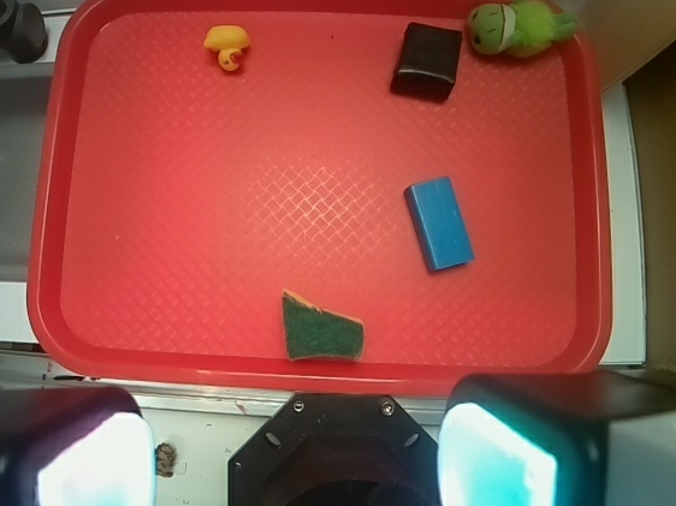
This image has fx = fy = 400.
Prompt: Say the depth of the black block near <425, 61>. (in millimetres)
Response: 287 mm

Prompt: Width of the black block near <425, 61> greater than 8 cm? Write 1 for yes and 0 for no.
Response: 0

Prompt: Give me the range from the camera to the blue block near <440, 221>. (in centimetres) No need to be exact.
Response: 28 cm

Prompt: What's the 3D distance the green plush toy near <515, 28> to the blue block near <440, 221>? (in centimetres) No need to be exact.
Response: 16 cm

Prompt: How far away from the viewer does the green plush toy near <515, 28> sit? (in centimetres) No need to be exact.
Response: 28 cm

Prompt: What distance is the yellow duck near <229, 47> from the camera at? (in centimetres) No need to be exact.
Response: 30 cm

